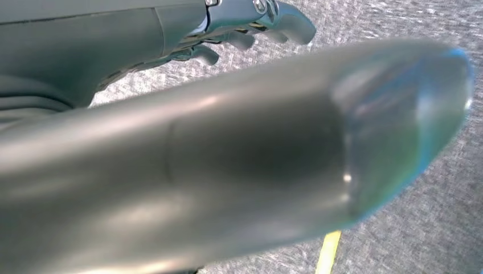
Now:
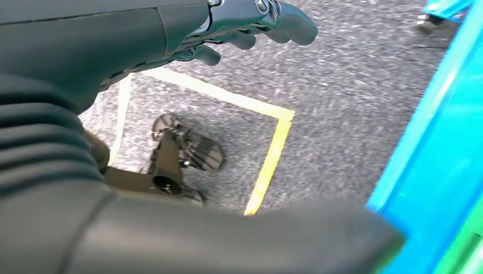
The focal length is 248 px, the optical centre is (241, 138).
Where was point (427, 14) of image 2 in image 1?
out of view
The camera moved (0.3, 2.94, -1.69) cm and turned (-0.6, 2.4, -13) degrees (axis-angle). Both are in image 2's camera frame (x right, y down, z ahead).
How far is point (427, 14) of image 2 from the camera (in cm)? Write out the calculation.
Match in image 1: out of view, so can't triangulate
Estimated depth ≈ 46.9 cm
